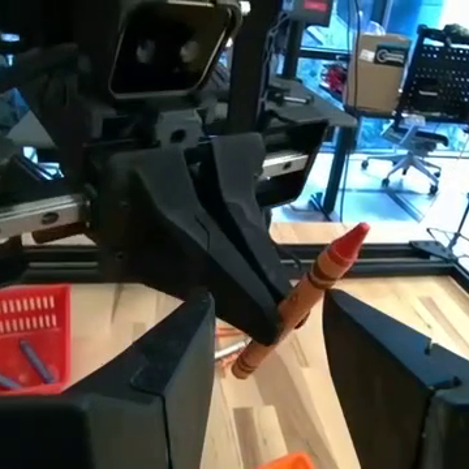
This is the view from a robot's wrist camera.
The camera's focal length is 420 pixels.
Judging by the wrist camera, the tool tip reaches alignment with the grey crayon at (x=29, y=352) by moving down.
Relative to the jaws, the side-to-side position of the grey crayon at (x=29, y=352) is 23.7 cm to the left.
